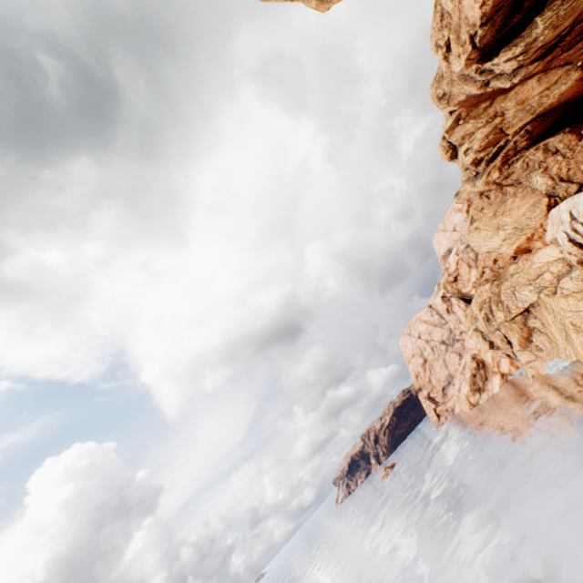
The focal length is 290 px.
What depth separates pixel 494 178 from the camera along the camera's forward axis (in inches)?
1689

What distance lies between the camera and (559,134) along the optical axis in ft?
116

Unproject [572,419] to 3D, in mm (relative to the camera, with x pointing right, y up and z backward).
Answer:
(27491, -12520, -28516)

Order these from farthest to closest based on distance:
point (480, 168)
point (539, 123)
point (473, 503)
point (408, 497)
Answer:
point (408, 497) → point (480, 168) → point (539, 123) → point (473, 503)

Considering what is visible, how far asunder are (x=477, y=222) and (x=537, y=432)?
36.0 metres

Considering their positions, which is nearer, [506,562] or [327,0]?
[506,562]

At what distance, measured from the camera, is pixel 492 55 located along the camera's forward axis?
24781mm

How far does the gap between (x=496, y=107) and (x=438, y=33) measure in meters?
13.2

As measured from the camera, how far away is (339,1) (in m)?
25.7

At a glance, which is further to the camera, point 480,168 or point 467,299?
point 467,299

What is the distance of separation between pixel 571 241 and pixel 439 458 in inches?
1831

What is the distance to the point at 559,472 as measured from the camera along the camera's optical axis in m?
24.1

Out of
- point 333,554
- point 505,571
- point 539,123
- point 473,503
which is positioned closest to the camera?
point 505,571

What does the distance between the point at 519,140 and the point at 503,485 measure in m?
41.0

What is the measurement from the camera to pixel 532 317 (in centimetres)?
4803

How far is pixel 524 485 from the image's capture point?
88.4 ft

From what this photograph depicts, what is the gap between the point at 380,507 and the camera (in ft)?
233

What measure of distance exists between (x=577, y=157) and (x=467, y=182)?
14105 millimetres

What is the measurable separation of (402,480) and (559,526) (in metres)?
63.5

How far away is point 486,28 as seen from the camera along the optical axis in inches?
878

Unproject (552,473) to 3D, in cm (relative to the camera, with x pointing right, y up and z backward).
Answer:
(2220, -1546, -2480)

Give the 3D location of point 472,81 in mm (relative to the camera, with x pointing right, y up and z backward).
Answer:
(18871, 21913, -30422)

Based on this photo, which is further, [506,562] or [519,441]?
[519,441]
